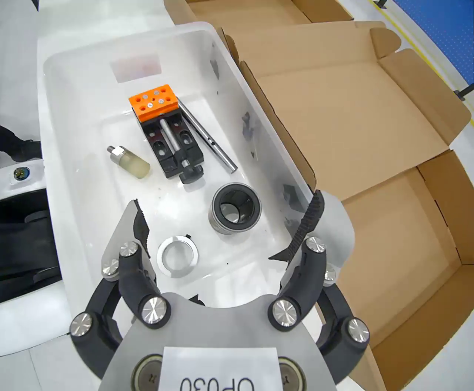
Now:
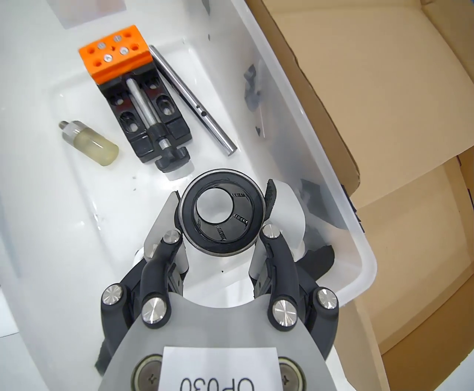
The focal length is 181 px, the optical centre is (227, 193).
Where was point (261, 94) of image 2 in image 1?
[254, 130]
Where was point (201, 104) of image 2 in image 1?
[211, 137]
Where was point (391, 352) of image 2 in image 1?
[379, 346]
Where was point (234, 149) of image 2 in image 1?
[235, 168]
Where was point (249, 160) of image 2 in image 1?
[246, 175]
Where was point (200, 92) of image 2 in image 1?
[210, 128]
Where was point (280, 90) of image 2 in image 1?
[265, 127]
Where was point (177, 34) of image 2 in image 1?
[194, 89]
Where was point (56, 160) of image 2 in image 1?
[100, 174]
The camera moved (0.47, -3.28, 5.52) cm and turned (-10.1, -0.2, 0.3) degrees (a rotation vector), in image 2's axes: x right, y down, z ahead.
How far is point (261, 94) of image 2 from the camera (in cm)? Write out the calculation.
Same point in image 1: (254, 130)
Lens distortion: small
Without the rotation = (254, 130) rotated by (10.1, 0.2, -0.3) degrees = (256, 91)
Disparity in x = 256 - 261 = -5 px, too small to triangulate
Depth by eye ≈ 13.6 cm
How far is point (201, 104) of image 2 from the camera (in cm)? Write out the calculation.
Same point in image 1: (211, 137)
Lens distortion: small
Without the rotation = (211, 137) rotated by (10.1, 0.2, -0.3) degrees = (210, 100)
Disparity in x = 210 - 201 = 9 px, too small to triangulate
Depth by eye ≈ 19.7 cm
